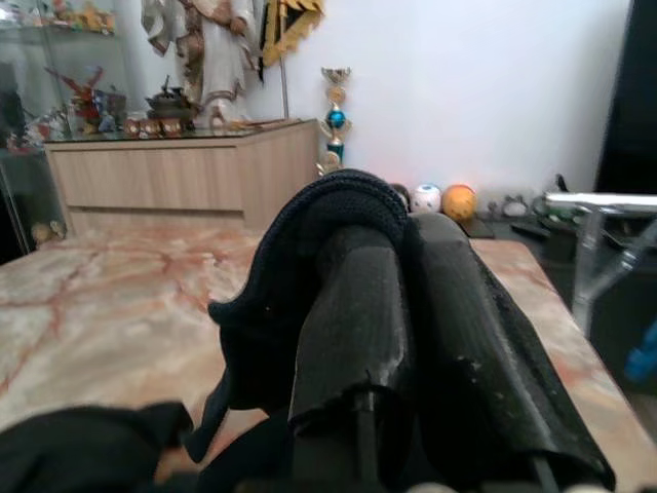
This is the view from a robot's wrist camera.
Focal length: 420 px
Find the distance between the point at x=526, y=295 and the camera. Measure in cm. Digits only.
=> 51.1
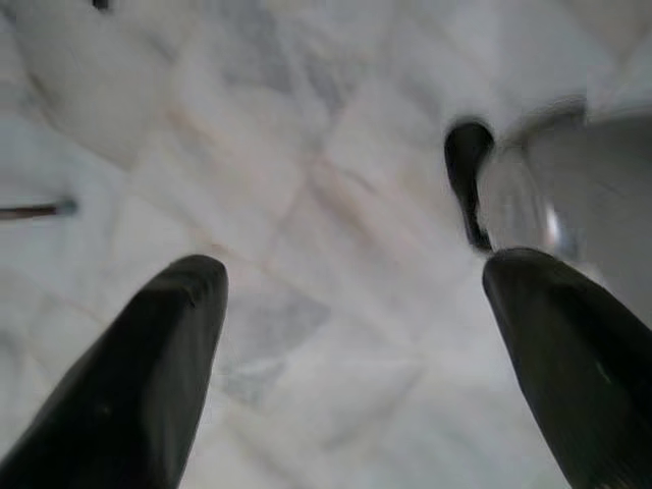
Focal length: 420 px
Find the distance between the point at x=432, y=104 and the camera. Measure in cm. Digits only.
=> 57.9
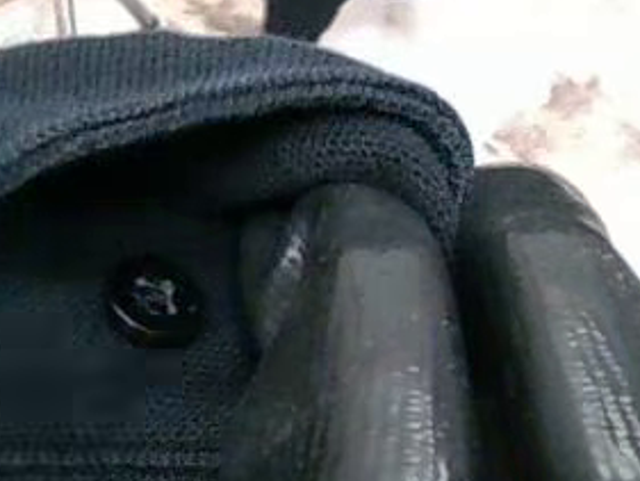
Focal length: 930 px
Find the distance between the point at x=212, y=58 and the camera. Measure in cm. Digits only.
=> 8.5
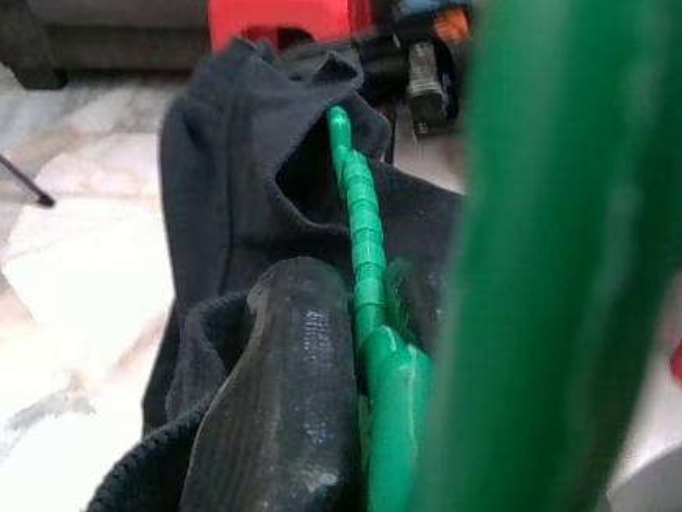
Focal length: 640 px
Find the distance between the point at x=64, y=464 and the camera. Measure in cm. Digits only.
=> 99.3
